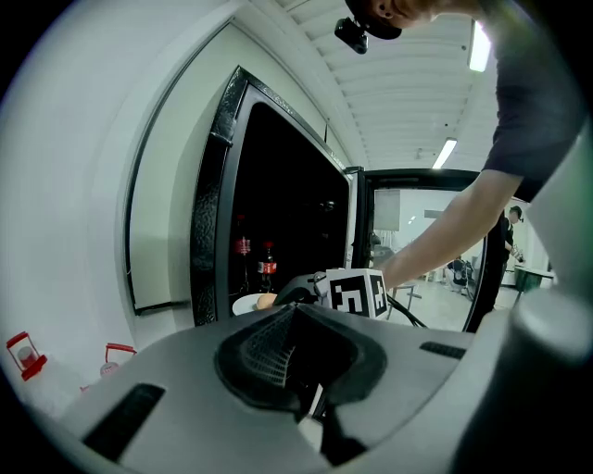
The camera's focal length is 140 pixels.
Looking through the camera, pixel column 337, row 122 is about 184.2 centimetres away.
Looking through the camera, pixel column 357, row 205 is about 35.5 centimetres away.
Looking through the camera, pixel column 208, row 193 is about 10.2 centimetres away.
